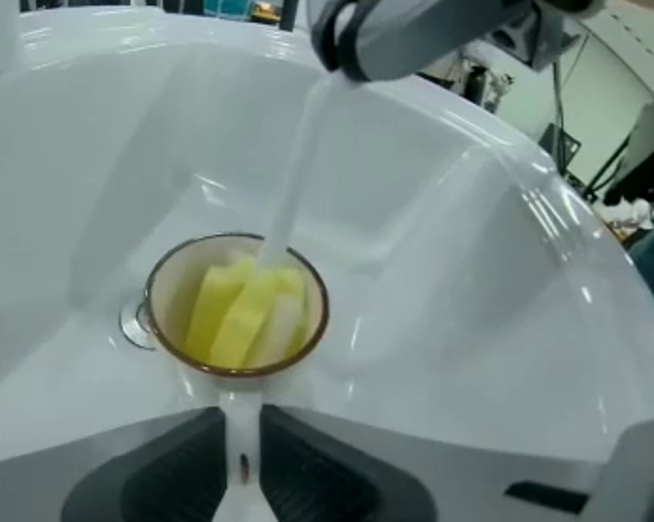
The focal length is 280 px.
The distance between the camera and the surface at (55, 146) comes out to 11.8 cm.
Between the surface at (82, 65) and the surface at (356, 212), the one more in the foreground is the surface at (82, 65).
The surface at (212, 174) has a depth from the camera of 27.7 cm.
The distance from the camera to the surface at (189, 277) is 12.4 cm.
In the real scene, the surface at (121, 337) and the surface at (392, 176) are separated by 26.4 cm, point to point.
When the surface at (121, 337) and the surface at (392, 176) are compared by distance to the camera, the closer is the surface at (121, 337).
